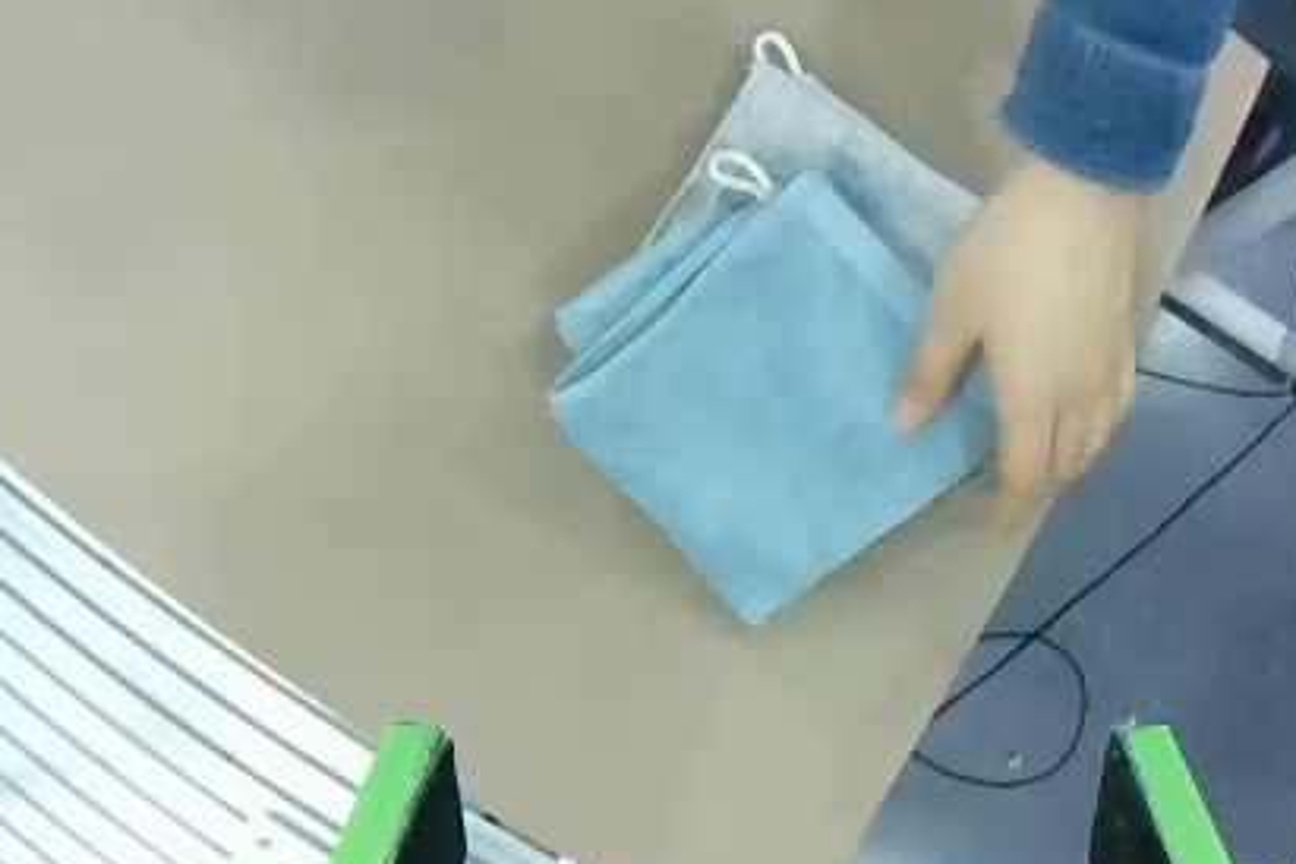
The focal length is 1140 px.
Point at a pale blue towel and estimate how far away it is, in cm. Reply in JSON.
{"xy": [729, 383], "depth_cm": 53.0}
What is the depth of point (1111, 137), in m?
0.44
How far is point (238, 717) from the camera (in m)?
0.65
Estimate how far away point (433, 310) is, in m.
0.56
